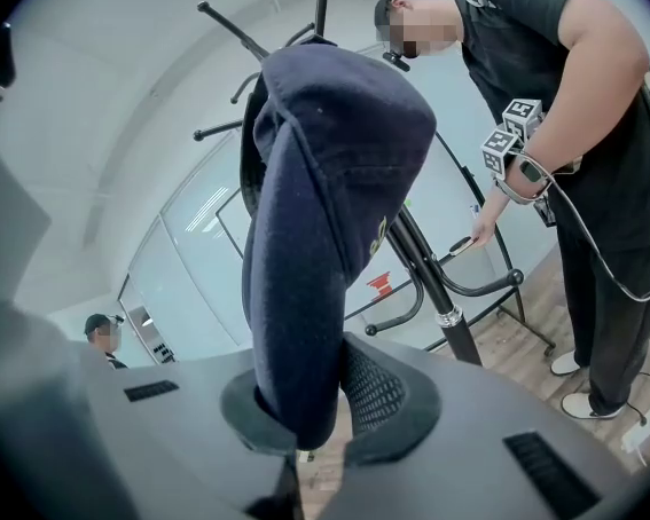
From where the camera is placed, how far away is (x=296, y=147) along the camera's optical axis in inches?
2.66

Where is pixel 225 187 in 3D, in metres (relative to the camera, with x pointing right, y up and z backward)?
(-0.769, 0.545, -1.174)

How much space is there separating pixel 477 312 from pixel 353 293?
1034mm

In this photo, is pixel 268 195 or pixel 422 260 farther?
pixel 422 260

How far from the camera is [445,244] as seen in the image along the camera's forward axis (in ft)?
2.237

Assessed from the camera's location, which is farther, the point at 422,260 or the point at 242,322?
the point at 242,322

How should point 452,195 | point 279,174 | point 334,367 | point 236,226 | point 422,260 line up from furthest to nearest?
point 236,226 → point 452,195 → point 422,260 → point 334,367 → point 279,174

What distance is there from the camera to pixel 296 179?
2.69 inches

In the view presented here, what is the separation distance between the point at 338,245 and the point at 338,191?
26 millimetres

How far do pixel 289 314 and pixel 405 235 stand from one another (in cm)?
21.6

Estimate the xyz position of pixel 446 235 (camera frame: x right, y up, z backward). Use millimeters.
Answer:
(548, 108, -672)

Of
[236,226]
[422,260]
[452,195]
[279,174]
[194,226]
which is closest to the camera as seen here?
[279,174]

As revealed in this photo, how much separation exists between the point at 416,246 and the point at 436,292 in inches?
3.43

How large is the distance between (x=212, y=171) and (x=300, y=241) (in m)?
1.578

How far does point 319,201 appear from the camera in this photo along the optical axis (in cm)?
7.4

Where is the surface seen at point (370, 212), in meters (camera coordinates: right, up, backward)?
(0.025, 0.026, -0.092)

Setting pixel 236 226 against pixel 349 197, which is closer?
pixel 349 197

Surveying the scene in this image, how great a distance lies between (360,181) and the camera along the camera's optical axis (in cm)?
8.3

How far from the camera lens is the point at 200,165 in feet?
3.876

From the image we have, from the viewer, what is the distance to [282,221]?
0.223ft

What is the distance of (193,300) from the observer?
1.431 m

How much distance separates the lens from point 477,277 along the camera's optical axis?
3.338 feet

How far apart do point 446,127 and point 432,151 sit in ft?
1.819
